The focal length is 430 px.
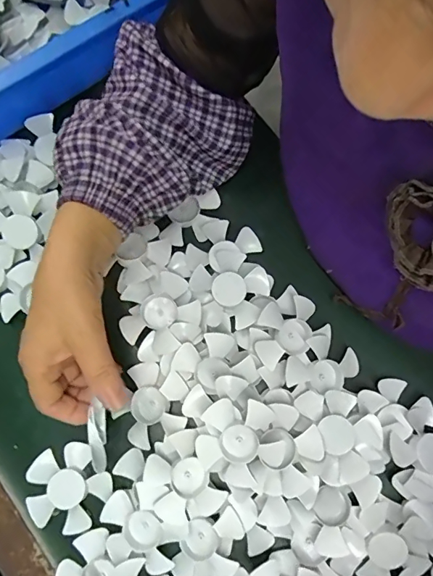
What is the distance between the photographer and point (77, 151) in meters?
0.348

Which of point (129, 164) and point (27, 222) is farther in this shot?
point (27, 222)

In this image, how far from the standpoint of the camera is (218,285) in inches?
15.53

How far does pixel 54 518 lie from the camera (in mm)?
373

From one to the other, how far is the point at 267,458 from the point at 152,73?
1.120ft

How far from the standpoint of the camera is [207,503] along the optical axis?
1.191 feet

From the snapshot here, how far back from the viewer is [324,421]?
36.5 centimetres

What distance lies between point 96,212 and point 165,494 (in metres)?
0.238

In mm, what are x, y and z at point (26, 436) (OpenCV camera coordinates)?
(-171, 134, 393)

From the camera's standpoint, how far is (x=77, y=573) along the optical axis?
36.2 centimetres

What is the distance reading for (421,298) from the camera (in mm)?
315

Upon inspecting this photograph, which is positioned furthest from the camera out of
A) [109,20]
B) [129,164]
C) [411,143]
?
[109,20]

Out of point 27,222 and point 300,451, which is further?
point 27,222

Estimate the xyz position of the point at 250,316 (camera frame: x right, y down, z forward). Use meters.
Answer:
(0.032, 0.027, 0.396)

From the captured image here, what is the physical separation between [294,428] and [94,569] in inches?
8.04

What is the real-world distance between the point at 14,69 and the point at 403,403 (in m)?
0.451

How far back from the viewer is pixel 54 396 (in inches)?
13.44

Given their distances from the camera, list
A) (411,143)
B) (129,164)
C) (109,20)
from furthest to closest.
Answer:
(109,20) → (129,164) → (411,143)

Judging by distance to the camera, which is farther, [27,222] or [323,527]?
[27,222]

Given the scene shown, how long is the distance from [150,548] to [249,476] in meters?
0.101

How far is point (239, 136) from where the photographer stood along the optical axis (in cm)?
39.8

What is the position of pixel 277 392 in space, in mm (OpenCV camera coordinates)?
(54, 93, 379)

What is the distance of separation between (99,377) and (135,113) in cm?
21.7
